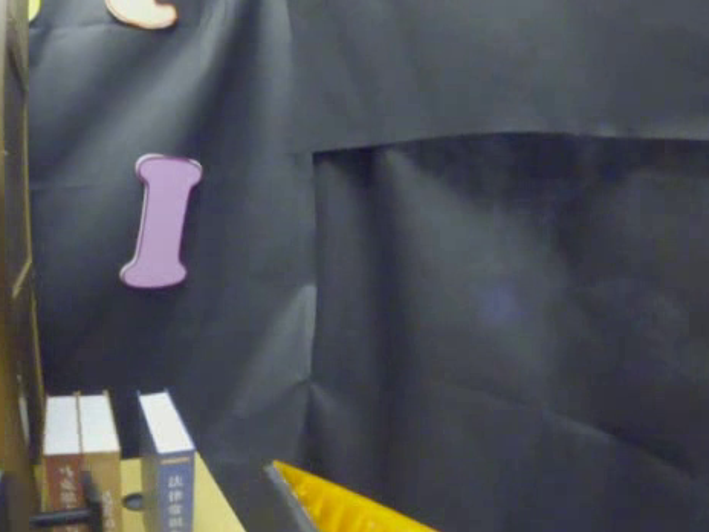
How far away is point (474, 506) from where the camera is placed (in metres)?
0.705

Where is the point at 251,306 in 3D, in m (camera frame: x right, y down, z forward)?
(-0.225, 0.100, 1.044)

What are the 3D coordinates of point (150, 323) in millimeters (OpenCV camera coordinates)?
(-412, 135, 921)

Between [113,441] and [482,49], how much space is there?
75.4 centimetres

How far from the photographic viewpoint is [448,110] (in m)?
0.721

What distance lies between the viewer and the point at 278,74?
1024 mm

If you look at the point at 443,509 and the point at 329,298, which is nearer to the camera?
the point at 443,509

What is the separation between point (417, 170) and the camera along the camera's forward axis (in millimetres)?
810

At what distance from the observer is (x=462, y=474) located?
734 millimetres

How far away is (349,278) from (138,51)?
67.8 cm

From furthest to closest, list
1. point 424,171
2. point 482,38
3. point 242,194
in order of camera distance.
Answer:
point 242,194
point 424,171
point 482,38

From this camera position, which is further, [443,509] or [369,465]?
[369,465]

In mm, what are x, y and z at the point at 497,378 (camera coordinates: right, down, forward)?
(228, 177, 700)

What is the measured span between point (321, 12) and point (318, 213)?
49.6 cm

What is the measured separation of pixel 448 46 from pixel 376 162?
0.948 feet

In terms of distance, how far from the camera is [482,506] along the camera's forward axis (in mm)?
692

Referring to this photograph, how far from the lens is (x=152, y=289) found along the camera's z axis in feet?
3.000

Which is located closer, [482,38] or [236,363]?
[482,38]

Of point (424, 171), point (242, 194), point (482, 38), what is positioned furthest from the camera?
point (242, 194)

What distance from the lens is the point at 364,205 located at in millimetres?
951

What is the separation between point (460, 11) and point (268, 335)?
0.836 meters

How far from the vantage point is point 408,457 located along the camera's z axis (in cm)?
83.7

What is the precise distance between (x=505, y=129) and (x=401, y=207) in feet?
0.858
